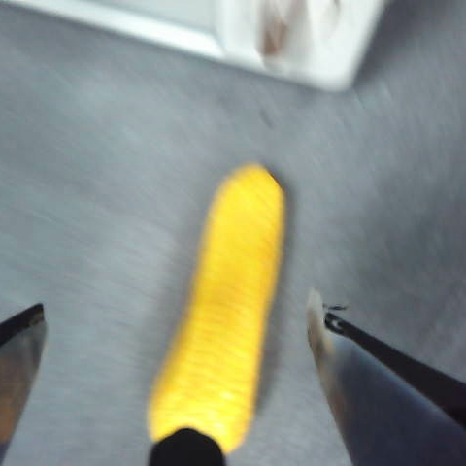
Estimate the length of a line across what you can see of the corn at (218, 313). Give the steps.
Physical size ≈ 13.2 cm
Edge pixels: (198, 429), (244, 166)
Size in the image = √((244 - 198)² + (429 - 166)²) = 267 px
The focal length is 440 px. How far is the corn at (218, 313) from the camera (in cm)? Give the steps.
Depth = focal length · physical size / size in the image = 440 · 13.2 / 267 = 21.8 cm
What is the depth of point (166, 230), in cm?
23.2
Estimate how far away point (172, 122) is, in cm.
24.7
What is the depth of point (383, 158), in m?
0.230
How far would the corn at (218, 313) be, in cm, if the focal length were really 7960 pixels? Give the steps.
Depth = focal length · physical size / size in the image = 7960 · 13.2 / 267 = 393.5 cm
